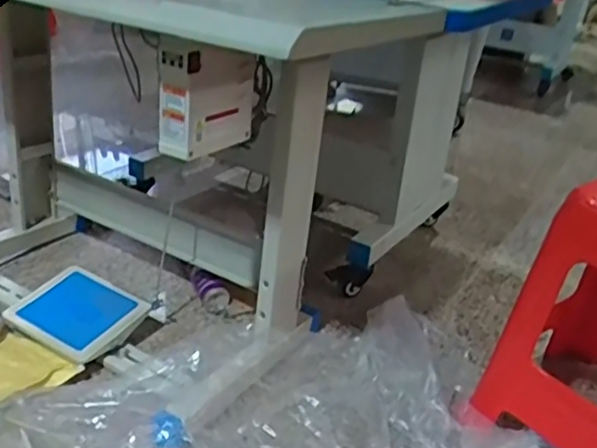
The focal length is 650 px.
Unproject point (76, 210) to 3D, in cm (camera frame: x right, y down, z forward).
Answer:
(-53.2, -3.4, 156.5)

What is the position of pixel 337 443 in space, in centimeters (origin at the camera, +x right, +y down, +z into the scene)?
(6.7, 37.3, 111.6)

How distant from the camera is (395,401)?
119.3 cm

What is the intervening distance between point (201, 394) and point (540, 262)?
0.61 metres

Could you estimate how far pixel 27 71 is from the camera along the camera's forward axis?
1389mm

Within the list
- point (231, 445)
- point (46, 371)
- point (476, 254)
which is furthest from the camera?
point (476, 254)

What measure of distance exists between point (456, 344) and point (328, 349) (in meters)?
0.29

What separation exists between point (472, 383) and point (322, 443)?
31.9 cm

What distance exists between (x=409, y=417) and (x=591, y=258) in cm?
42.0

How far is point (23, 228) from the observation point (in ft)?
5.01

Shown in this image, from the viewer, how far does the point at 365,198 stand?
1.56 metres

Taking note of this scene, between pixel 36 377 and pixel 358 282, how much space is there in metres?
0.71

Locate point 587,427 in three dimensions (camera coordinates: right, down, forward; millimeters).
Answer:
(458, 322, 1043)

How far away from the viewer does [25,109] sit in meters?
1.42

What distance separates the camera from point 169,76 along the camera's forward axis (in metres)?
0.93

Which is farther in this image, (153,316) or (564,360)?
(153,316)

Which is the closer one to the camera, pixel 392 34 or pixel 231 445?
pixel 231 445

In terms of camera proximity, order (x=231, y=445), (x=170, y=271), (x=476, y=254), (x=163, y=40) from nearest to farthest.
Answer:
(x=163, y=40) → (x=231, y=445) → (x=170, y=271) → (x=476, y=254)

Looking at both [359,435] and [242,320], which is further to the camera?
[242,320]

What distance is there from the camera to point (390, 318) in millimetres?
1325

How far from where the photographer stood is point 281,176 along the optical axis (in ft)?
3.66

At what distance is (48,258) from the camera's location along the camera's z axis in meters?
1.53

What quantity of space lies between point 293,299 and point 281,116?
0.38 meters
